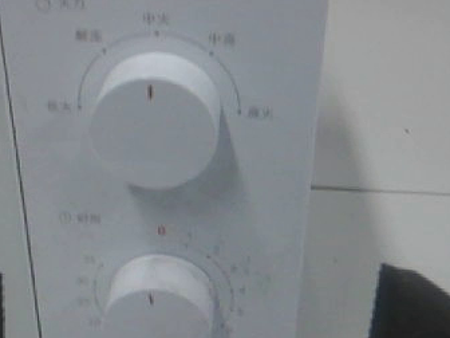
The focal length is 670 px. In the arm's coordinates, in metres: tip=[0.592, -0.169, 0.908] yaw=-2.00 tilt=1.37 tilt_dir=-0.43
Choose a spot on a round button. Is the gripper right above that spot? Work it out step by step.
Round button: at (156, 117)
Spot straight below the gripper: below the image
Offset right in the image ≈ -0.007 m
Offset up in the image ≈ 0.074 m
Image right, in the arm's axes = (cos(yaw), sin(yaw)) = (cos(-2.00), sin(-2.00)) = (-0.416, -0.909)
Image up, in the arm's axes = (-sin(yaw), cos(yaw)) = (0.909, -0.416)
Move = offset right * image right + offset up * image up = -0.007 * (-0.416, -0.909) + 0.074 * (0.909, -0.416) = (0.070, -0.024) m
Goal = tip + move = (0.592, -0.169) + (0.070, -0.024) = (0.662, -0.193) m
Length of the move = sqrt(0.070^2 + (-0.024)^2) = 0.074 m
Lined up (within 0.02 m)? 0.074 >= 0.02, so no
